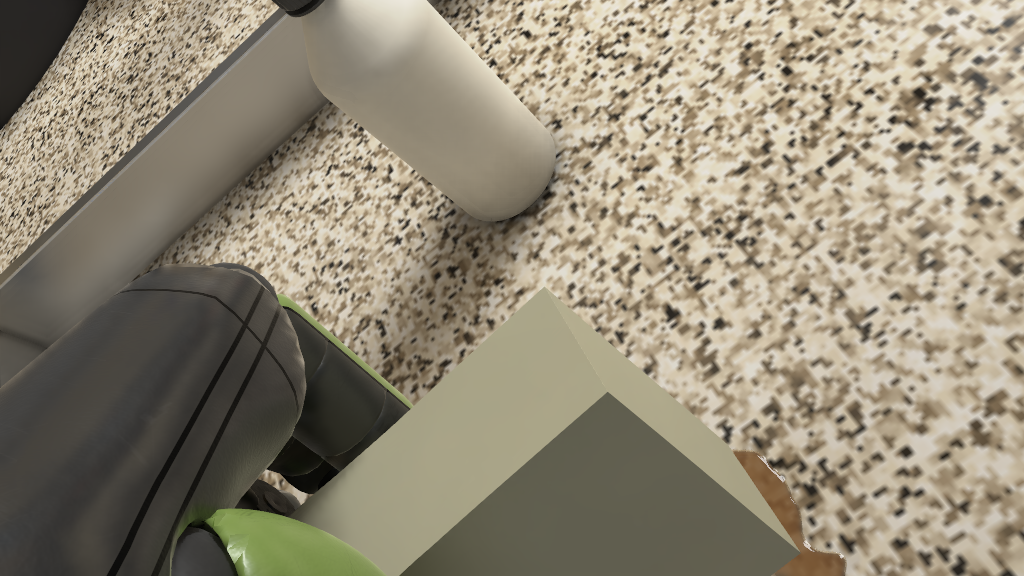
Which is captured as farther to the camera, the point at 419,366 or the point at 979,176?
the point at 419,366

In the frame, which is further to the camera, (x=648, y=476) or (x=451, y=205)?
(x=451, y=205)

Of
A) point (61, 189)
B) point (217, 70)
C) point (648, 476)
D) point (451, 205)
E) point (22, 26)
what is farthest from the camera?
point (22, 26)

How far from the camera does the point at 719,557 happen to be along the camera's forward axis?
0.150m

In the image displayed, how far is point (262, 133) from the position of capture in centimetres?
53.9

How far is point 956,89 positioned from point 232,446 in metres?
0.312

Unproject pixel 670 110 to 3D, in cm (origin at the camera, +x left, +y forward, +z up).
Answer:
(-7.1, 39.7, 8.0)

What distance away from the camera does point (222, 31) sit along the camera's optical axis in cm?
65.0

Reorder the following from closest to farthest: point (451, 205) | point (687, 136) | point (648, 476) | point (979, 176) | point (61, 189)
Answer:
point (648, 476), point (979, 176), point (687, 136), point (451, 205), point (61, 189)

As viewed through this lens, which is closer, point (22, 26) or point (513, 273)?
point (513, 273)

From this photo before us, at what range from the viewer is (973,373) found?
287mm

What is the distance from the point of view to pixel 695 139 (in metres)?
0.384

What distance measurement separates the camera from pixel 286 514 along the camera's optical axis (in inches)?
7.23

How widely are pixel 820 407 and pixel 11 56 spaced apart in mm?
755

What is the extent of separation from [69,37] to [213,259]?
39.6 centimetres

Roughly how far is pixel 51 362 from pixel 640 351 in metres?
0.272

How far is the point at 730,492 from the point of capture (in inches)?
5.61

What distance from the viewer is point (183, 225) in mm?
564

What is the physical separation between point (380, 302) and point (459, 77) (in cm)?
13.7

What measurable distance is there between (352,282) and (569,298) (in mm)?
135

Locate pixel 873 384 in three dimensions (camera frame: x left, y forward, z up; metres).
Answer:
(-0.124, 0.303, -0.033)

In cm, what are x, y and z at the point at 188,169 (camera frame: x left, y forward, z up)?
(19.6, 53.7, 7.2)

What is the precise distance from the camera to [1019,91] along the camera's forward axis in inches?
12.45
